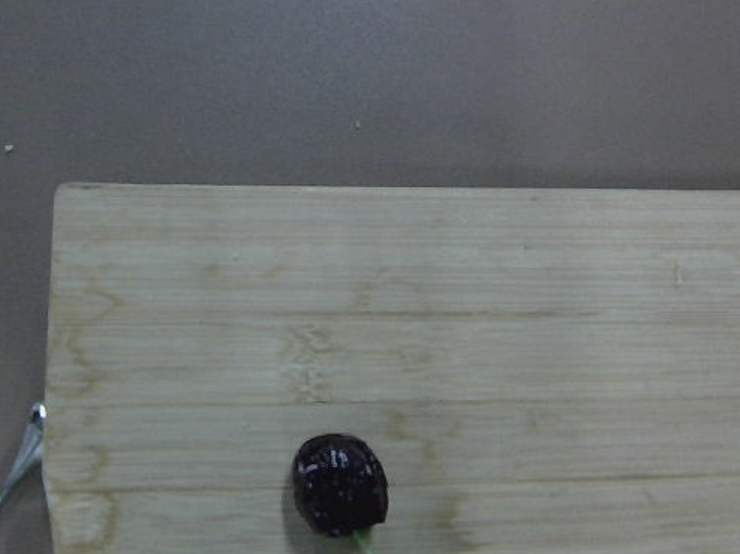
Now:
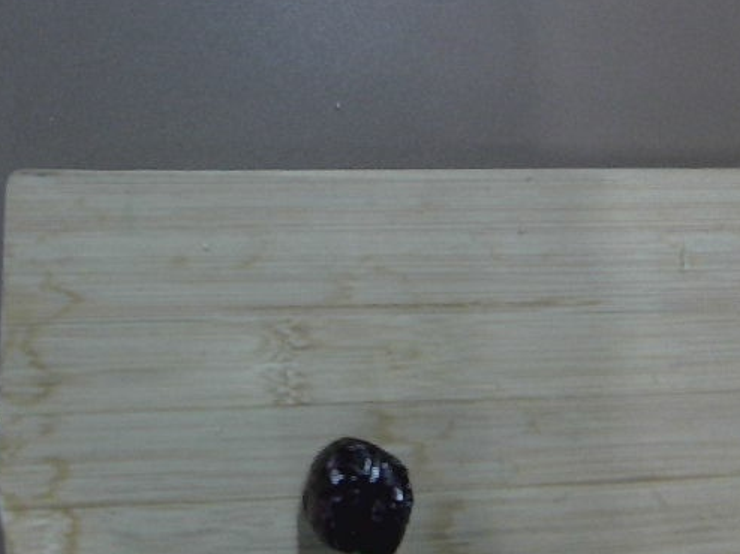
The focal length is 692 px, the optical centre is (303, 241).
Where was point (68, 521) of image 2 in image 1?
[108, 504]
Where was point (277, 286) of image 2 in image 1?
[301, 294]
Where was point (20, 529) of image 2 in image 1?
[65, 510]
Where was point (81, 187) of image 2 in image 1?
[122, 200]
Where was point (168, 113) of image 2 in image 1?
[200, 129]
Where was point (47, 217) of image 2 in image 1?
[91, 227]
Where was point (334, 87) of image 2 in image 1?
[355, 107]
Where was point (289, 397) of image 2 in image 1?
[310, 396]
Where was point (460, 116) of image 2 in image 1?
[472, 136]
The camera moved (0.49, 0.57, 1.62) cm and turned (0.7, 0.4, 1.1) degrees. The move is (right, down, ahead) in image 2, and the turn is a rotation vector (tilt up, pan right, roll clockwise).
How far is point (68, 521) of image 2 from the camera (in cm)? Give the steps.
Same point in image 1: (108, 504)
Lens distortion: small
Without the rotation = (108, 504) rotated by (-0.7, -0.4, -1.1) degrees = (107, 518)
Disparity in x = 107 - 68 = 39 px
Pixels from centre = 107 - 303 = -196 px
Depth = (focal length × move right - pixels from centre × move ahead) / disparity = (692 × 0.49 - (-196) × 1.62) / 39 = (339.08 - (-317.52)) / 39 = 656.6 / 39 = 16.8 cm
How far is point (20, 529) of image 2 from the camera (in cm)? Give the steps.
Same point in image 1: (65, 510)
Lens distortion: small
Without the rotation = (65, 510) rotated by (-0.7, -0.4, -1.1) degrees = (64, 525)
Disparity in x = 64 - 20 = 44 px
Pixels from centre = 64 - 303 = -239 px
Depth = (focal length × move right - pixels from centre × move ahead) / disparity = (692 × 0.49 - (-239) × 1.62) / 44 = (339.08 - (-387.18)) / 44 = 726.26 / 44 = 16.5 cm
